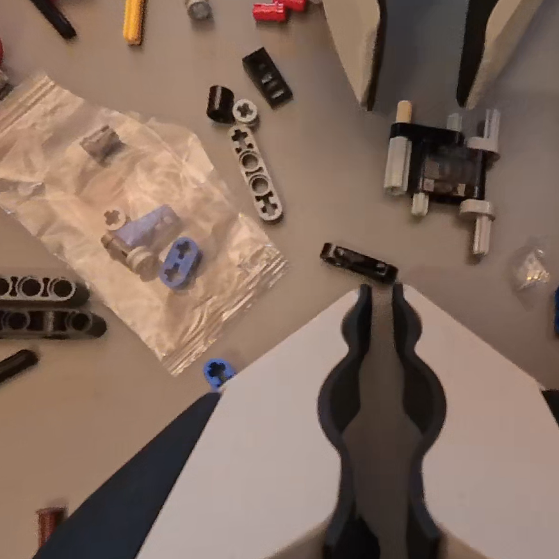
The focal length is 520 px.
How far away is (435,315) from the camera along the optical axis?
0.111 metres

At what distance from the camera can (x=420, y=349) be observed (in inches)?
3.96

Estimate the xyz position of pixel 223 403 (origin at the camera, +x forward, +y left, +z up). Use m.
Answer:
(0.093, 0.009, -0.023)

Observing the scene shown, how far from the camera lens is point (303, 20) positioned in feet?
0.595

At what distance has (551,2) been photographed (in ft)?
0.573

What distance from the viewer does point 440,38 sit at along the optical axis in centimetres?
17.5

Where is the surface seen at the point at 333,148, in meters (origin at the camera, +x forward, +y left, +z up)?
(0.169, -0.019, 0.040)

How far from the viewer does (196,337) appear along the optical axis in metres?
0.156

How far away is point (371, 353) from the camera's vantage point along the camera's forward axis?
15.1 cm

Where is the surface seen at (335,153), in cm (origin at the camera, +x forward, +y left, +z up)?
(16.8, -2.0, 3.8)

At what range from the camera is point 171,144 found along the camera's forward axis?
0.565 feet

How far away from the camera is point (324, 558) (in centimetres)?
6.6
